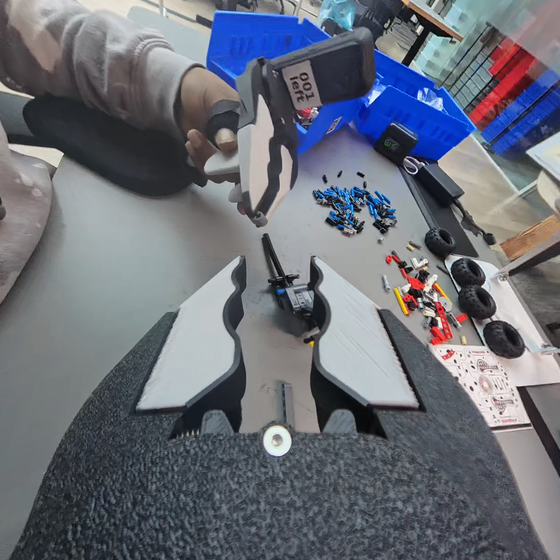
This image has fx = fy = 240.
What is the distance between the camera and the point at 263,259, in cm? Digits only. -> 30
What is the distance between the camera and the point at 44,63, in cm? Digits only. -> 25
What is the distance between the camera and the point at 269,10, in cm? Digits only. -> 310
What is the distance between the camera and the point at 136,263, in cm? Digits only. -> 24
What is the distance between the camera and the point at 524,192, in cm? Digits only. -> 311
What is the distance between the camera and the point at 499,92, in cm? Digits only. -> 371
